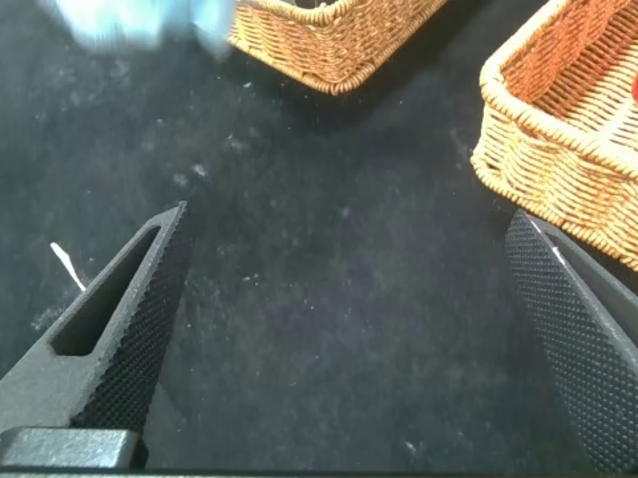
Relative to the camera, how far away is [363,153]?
0.292 metres

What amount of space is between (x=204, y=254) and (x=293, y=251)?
6.1 centimetres

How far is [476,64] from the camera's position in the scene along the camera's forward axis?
1.008 ft

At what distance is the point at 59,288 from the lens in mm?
297

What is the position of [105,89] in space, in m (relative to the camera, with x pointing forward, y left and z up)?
(0.401, 0.199, 0.139)

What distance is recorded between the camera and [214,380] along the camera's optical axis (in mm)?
239

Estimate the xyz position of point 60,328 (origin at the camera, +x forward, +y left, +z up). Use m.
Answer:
(0.080, 0.048, -0.017)

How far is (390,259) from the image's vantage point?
0.818 ft

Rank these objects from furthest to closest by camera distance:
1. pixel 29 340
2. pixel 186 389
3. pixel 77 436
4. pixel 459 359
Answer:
pixel 29 340, pixel 186 389, pixel 459 359, pixel 77 436

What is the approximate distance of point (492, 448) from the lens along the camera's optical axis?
0.192m

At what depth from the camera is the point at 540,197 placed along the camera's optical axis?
233 millimetres

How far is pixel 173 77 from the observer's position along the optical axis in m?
0.385

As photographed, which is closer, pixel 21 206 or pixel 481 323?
pixel 481 323

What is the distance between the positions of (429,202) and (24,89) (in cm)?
42.4

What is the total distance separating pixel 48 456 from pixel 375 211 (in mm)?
225

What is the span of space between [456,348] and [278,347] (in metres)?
0.094

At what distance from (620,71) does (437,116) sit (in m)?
0.114

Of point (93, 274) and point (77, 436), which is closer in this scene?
point (77, 436)

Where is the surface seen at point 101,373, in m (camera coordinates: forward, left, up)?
(0.073, 0.037, -0.023)

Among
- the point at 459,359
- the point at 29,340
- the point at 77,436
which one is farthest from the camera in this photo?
the point at 29,340

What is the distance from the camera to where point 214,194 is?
305mm

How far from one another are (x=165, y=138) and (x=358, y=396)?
0.825 feet

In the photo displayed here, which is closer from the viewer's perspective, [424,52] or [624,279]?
[624,279]
